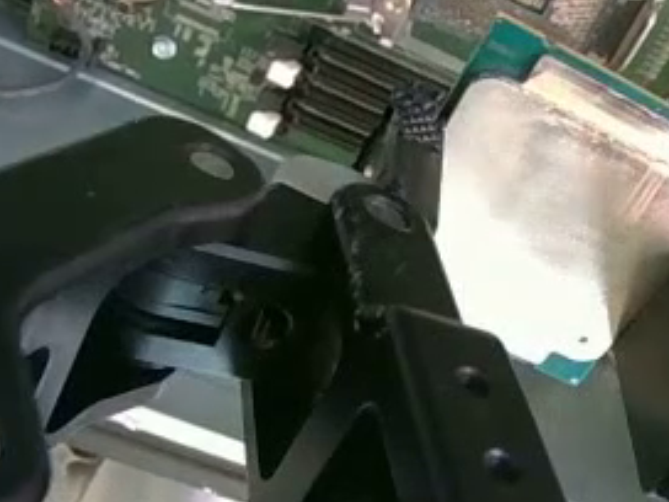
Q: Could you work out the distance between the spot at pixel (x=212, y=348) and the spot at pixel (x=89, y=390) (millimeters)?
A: 13 millimetres
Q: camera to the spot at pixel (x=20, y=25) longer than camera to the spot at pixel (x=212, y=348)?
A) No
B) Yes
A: B)
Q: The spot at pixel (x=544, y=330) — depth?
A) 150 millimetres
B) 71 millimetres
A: A)
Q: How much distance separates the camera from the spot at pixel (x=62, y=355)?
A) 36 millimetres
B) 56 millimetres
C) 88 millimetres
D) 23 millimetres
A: C)
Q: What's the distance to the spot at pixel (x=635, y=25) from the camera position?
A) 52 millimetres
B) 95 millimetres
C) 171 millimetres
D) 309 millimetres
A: D)
